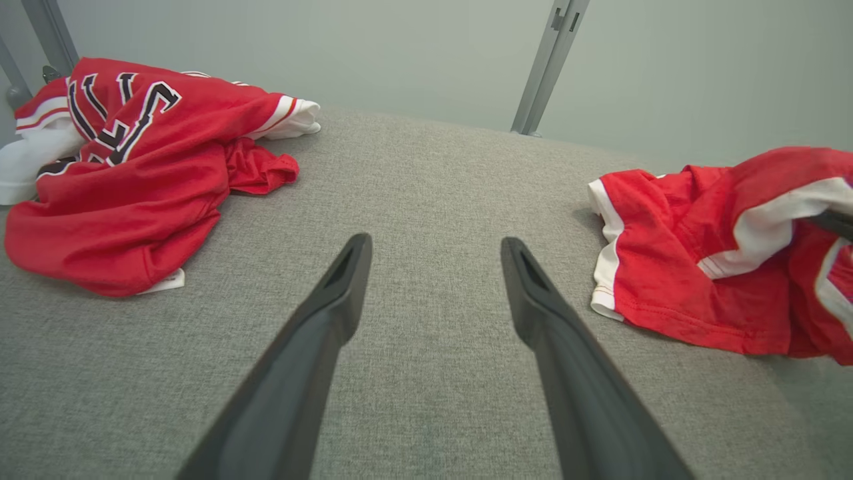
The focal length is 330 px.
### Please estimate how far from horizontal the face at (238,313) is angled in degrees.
0 deg

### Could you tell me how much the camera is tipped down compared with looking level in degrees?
48 deg

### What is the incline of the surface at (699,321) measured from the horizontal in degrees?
42 deg

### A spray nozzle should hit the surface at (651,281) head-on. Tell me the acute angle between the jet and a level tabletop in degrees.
64 deg

